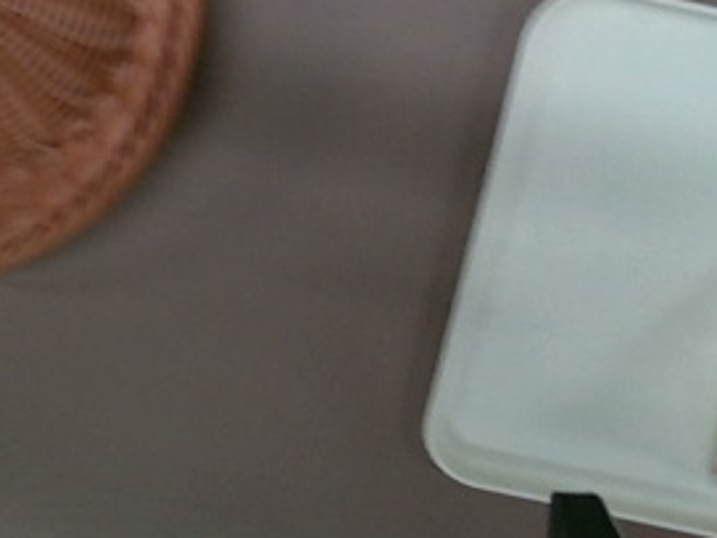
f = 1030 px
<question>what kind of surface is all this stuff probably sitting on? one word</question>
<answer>Table</answer>
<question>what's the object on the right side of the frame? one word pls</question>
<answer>Tray</answer>
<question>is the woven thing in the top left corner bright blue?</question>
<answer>No, it's an orange-brown colour.</answer>
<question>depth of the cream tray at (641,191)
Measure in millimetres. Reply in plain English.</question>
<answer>Its depth is about 498 mm.</answer>
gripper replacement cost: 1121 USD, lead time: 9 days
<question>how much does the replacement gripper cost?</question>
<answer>The replacement gripper costs 1121 USD.</answer>
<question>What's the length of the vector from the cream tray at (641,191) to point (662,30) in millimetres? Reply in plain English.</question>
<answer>It comes to 78 mm.</answer>
